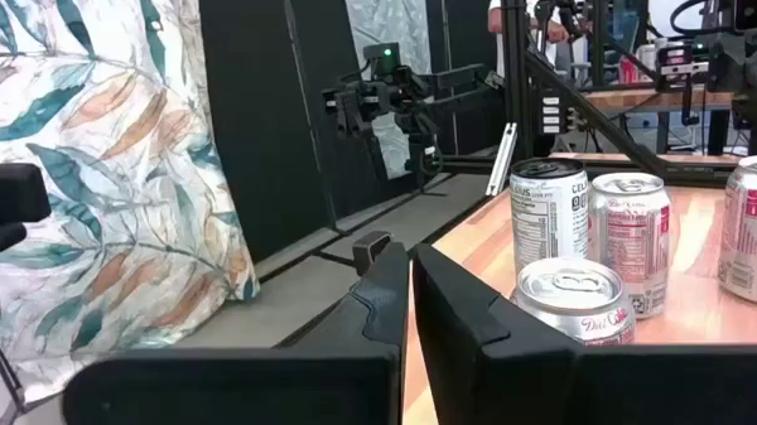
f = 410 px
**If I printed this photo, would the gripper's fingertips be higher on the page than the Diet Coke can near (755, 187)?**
No.

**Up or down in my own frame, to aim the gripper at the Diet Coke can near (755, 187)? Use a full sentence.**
To aim directly at the Diet Coke can near (755, 187), the end effector must shift, in its own frame, down.

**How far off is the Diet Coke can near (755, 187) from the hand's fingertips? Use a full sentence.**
The distance separating the Diet Coke can near (755, 187) from the fingertips is 37.5 cm.

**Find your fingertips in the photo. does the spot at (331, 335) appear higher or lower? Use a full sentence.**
The spot at (331, 335) is lower in the photo.

